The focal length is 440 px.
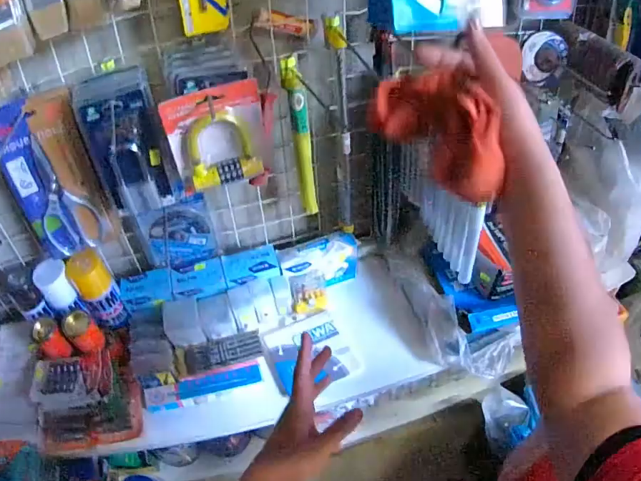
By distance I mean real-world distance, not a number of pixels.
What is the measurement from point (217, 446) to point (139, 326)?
1.208 feet

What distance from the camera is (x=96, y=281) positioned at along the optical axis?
65.6cm

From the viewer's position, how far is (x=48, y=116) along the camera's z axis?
18.91 inches

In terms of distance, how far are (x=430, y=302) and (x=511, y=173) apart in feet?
1.469

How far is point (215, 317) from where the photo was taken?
0.728m

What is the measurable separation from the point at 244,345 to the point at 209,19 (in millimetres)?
514

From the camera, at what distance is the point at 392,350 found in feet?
2.418

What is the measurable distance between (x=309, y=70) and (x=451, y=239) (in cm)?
35.4

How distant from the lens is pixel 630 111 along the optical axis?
0.587 metres

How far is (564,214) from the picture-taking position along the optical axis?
339mm

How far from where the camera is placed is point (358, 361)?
732 millimetres

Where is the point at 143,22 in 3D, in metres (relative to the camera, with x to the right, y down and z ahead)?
(-0.231, -0.284, 0.494)

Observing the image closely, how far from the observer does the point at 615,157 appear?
2.176 ft

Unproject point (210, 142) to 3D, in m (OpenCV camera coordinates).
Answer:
(-0.125, -0.110, 0.482)

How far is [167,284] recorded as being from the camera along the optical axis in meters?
0.724

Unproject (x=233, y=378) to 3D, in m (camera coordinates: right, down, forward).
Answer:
(-0.144, 0.231, 0.705)

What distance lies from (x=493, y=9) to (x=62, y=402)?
81.7cm

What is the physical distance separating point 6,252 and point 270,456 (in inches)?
23.37
